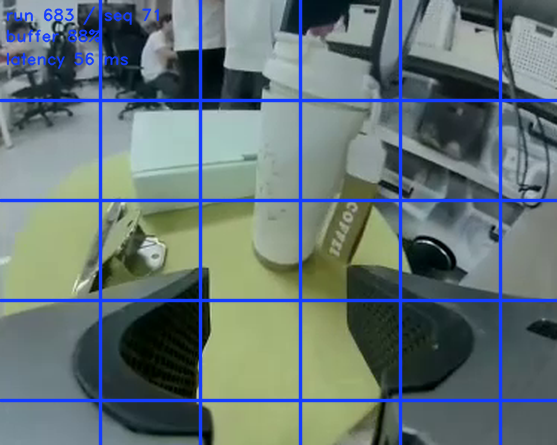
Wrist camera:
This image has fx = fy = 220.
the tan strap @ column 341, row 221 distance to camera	0.169 m
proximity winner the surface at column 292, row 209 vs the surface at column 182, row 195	The surface at column 292, row 209
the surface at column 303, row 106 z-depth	0.119 m
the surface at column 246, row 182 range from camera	0.299 m
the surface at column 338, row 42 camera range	0.916 m
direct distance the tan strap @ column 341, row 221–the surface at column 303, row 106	0.090 m
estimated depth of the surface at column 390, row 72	0.104 m
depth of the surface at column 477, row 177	0.782 m
